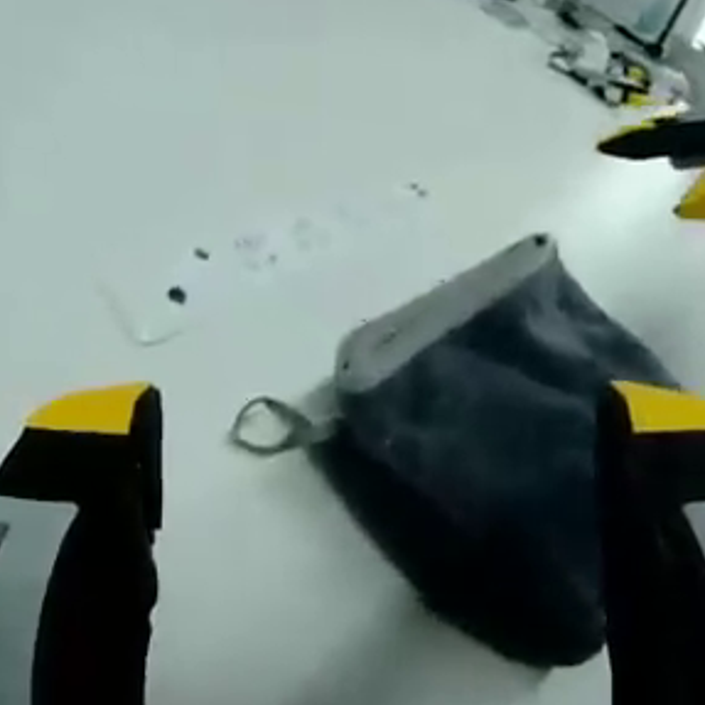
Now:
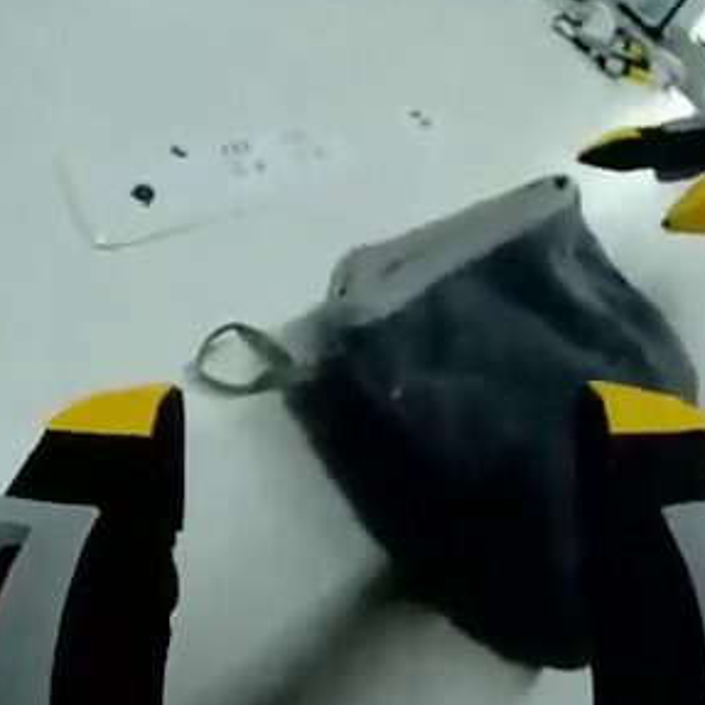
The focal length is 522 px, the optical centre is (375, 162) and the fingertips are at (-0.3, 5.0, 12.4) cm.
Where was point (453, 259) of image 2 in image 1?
[438, 327]
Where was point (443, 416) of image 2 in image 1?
[429, 462]
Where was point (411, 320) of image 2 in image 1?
[399, 387]
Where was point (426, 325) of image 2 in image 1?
[410, 391]
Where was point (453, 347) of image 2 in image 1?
[433, 407]
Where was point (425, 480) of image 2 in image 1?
[421, 514]
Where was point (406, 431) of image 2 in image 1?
[400, 478]
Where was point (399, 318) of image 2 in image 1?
[389, 385]
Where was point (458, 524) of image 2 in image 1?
[454, 549]
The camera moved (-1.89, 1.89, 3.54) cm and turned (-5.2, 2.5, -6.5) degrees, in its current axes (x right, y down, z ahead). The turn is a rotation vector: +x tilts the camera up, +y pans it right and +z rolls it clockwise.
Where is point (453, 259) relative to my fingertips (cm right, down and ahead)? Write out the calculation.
Same point in image 1: (438, 327)
Lens distortion: small
Without the rotation = (438, 327) rotated by (5.2, -2.5, 6.5) degrees = (398, 280)
Parallax in x = 398 - 453 = -55 px
Pixels from centre = 398 - 375 = 23 px
Depth = (focal length * move right - pixels from centre * move ahead) / parallax = (522 * (-1.89) - 23 * 3.54) / (-55) = (-986.58 - 81.42) / (-55) = -1068 / (-55) = 19.4 cm
Right of the camera = (x - centre x) * depth / focal length = (453 - 375) * 19.4 / 522 = 2.9 cm
Down from the camera = (y - centre y) * depth / focal length = (259 - 162) * 19.4 / 522 = 3.6 cm
Offset = (right, down, depth) - fingertips = (2.9, 3.6, 19.4) - (-0.3, 5.0, 12.4) = (3.2, -1.4, 7.0) cm
If I closed now, would that point be between the fingertips? no
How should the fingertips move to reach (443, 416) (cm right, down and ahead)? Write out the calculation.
Same point in image 1: (429, 462)
Lens distortion: large, but it mostly cancels out here
Without the rotation = (429, 462) rotated by (5.2, -2.5, 6.5) degrees = (374, 404)
Parallax in x = 374 - 443 = -69 px
Pixels from centre = 374 - 375 = -1 px
Depth = (focal length * move right - pixels from centre * move ahead) / parallax = (522 * (-1.89) - (-1) * 3.54) / (-69) = (-986.58 - (-3.54)) / (-69) = -983.04 / (-69) = 14.2 cm
Right of the camera: about 2.0 cm
Down from the camera: about 7.6 cm
Offset = (right, down, depth) - fingertips = (2.0, 7.6, 14.2) - (-0.3, 5.0, 12.4) = (2.3, 2.6, 1.8) cm
If I closed now, would that point be between the fingertips? no
